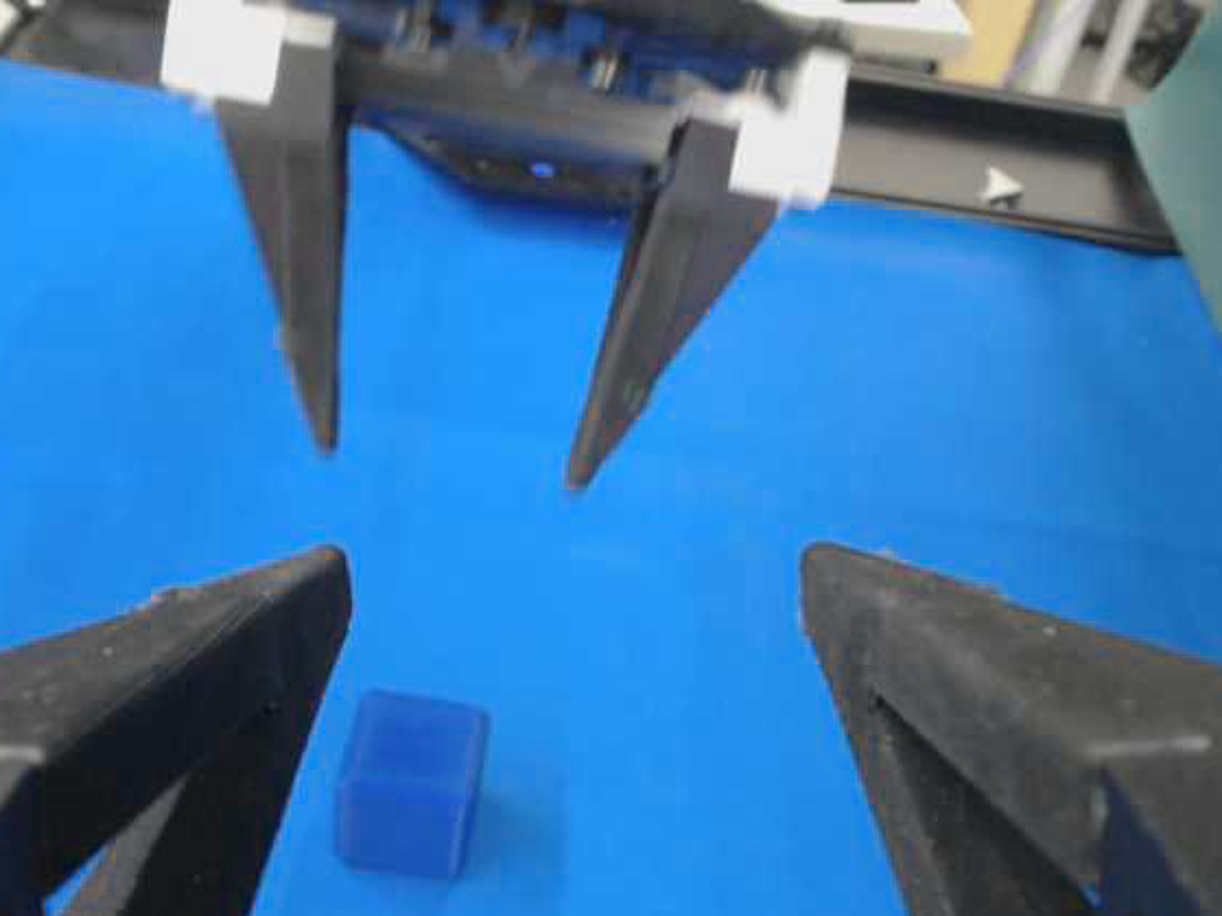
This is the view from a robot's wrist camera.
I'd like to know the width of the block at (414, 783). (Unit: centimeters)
3.8
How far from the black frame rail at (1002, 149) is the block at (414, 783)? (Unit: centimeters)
59.4
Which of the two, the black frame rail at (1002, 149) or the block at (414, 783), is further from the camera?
black frame rail
